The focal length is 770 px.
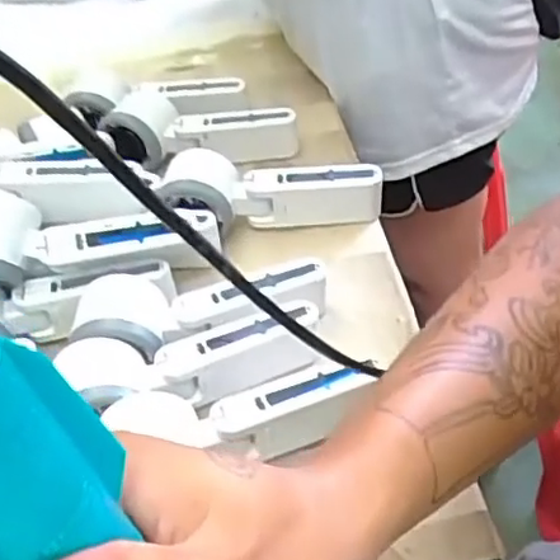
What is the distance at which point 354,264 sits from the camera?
0.559m

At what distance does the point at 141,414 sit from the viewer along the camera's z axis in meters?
0.437

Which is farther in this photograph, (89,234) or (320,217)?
(320,217)

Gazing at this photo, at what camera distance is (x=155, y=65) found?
0.848 meters

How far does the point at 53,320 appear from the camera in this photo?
53.3 centimetres

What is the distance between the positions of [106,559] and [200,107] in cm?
56.7

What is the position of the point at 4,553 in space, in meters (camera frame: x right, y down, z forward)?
(-0.058, 0.058, 0.167)

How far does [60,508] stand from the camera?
6.98 inches

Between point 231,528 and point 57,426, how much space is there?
64 millimetres

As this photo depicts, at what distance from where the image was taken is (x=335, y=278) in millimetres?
549

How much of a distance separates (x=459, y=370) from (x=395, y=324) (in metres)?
0.204

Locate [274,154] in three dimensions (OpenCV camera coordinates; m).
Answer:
(-0.004, -0.110, 0.677)

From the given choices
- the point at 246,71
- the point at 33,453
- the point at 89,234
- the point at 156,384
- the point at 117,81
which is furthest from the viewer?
the point at 246,71

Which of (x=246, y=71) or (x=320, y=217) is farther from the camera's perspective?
(x=246, y=71)

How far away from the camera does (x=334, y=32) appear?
684mm

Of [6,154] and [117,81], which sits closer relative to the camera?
[6,154]

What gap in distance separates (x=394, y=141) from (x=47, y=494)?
62.1cm

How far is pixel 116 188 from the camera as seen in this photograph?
54.5 centimetres

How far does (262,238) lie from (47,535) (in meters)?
0.441

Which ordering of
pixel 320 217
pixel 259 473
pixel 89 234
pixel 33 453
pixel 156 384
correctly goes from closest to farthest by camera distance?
pixel 33 453, pixel 259 473, pixel 156 384, pixel 89 234, pixel 320 217

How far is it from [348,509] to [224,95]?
20.20 inches

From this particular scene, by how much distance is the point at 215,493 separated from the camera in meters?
0.223

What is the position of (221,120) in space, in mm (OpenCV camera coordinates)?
(-50, -137, 664)
